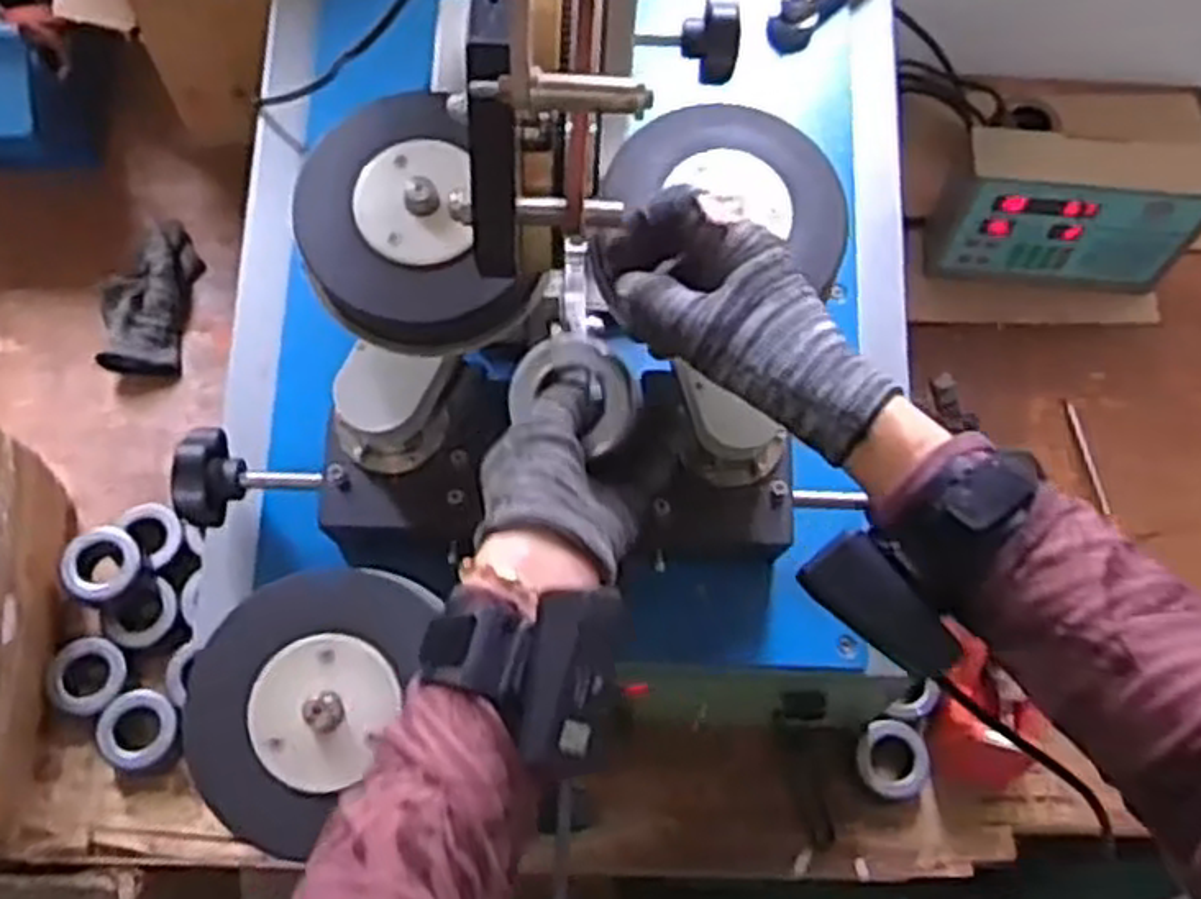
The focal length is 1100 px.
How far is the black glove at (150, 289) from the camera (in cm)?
101.5
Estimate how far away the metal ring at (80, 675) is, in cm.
86.6
